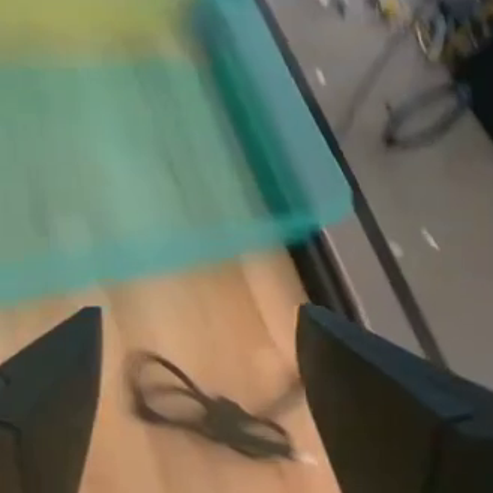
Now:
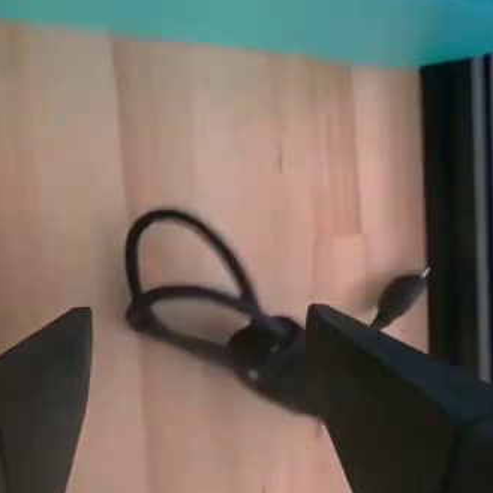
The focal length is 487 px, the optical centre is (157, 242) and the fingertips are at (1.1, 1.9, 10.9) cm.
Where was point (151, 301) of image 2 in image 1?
[146, 401]
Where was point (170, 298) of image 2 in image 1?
[153, 396]
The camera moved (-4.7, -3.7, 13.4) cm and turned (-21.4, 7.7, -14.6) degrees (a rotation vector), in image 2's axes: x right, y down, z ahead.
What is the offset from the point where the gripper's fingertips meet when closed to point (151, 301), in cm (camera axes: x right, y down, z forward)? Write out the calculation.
In image 1: (146, 401)
Lens distortion: small
Without the rotation = (146, 401) rotated by (21.4, -7.7, 14.6) degrees = (66, 200)
Parallax in y = 200 − 301 = -101 px
Pixels from centre = 200 − 242 = -42 px
Depth = (focal length × move down − pixels from centre × move ahead) / parallax = (487 × (-3.7) − (-42) × 13.4) / (-101) = (-1801.9 − (-562.8)) / (-101) = -1239.1 / (-101) = 12.3 cm
Right of the camera = (x − centre x) × depth / focal length = (151 − 157) × 12.3 / 487 = -0.2 cm
Down from the camera = (y − centre y) × depth / focal length = (301 − 242) × 12.3 / 487 = 1.5 cm
Offset = (right, down, depth) − fingertips = (-0.2, 1.5, 12.3) − (1.1, 1.9, 10.9) = (-1.3, -0.4, 1.4) cm
Is that point where the fingertips would close? maybe
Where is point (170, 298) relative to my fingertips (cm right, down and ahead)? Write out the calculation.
In image 1: (153, 396)
Lens distortion: small
Without the rotation = (153, 396) rotated by (21.4, -7.7, 14.6) degrees = (74, 198)
Parallax in y = 198 − 298 = -100 px
Pixels from centre = 198 − 242 = -44 px
Depth = (focal length × move down − pixels from centre × move ahead) / parallax = (487 × (-3.7) − (-44) × 13.4) / (-100) = (-1801.9 − (-589.6)) / (-100) = -1212.3 / (-100) = 12.1 cm
Right of the camera = (x − centre x) × depth / focal length = (170 − 157) × 12.1 / 487 = 0.3 cm
Down from the camera = (y − centre y) × depth / focal length = (298 − 242) × 12.1 / 487 = 1.4 cm
Offset = (right, down, depth) − fingertips = (0.3, 1.4, 12.1) − (1.1, 1.9, 10.9) = (-0.8, -0.5, 1.2) cm
Is that point where the fingertips would close? maybe
